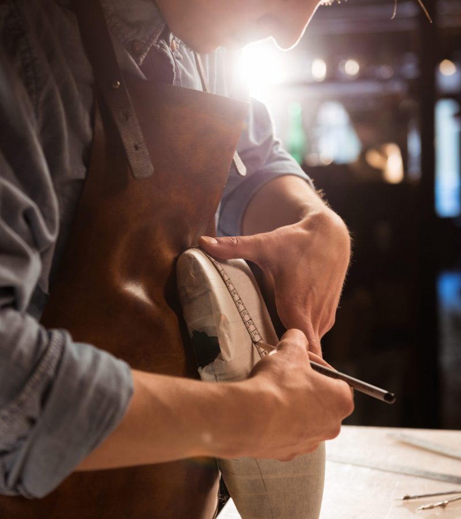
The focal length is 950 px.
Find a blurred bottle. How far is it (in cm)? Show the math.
Position in the image: (296, 132)
Opposite edges: (294, 102), (298, 163)
Apparent size = √((298 - 294)² + (163 - 102)²) = 61 px
Physical size ≈ 21.6 cm
Depth = focal length × physical size / apparent size = 950 × 21.6 / 61 = 336.4 cm
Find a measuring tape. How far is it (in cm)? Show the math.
Position in the image: (240, 307)
Opposite edges: (202, 251), (265, 354)
Apparent size = √((265 - 202)² + (354 - 251)²) = 121 px
Physical size ≈ 12.4 cm
Depth = focal length × physical size / apparent size = 950 × 12.4 / 121 = 97.4 cm
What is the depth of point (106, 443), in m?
0.77
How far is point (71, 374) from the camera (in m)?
0.75
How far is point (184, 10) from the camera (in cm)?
94.7
